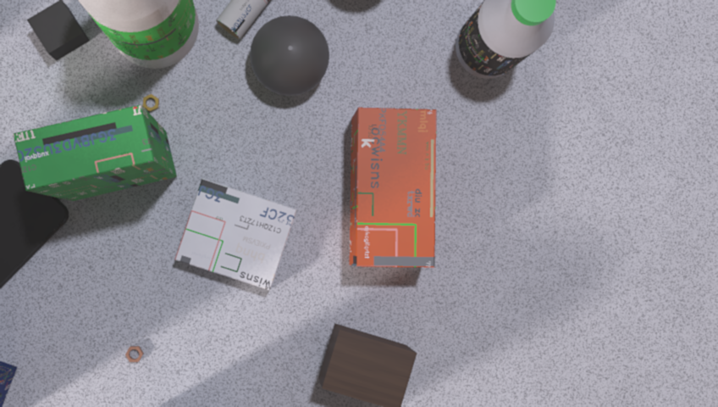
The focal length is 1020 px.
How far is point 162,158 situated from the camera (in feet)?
2.561

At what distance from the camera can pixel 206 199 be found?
84.8 centimetres

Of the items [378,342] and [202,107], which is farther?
[202,107]

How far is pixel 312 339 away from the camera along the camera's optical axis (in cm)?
87.9

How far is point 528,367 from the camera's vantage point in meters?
0.894

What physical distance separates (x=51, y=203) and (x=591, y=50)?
0.490 meters

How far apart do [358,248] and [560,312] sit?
0.206m

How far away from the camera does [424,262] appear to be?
81.8 centimetres

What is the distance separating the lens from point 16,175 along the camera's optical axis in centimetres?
85.7

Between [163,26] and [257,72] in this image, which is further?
[257,72]

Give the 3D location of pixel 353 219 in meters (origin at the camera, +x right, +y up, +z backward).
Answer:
(-0.005, -0.013, -0.846)

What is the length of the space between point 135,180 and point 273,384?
0.697 ft

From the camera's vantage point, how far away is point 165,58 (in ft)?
2.764

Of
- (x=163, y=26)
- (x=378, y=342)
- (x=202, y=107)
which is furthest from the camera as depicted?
(x=202, y=107)

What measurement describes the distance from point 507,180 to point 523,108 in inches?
2.59

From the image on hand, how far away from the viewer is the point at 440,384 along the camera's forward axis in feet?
2.910

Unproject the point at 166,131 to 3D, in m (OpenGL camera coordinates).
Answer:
(-0.166, 0.062, -0.875)

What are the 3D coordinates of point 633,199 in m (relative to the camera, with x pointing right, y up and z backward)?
(0.245, 0.003, -0.908)

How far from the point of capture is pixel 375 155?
819 mm

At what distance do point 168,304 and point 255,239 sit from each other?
3.81 inches

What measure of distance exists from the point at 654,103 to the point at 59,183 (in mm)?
521

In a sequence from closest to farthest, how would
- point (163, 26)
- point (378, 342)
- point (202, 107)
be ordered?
point (163, 26)
point (378, 342)
point (202, 107)
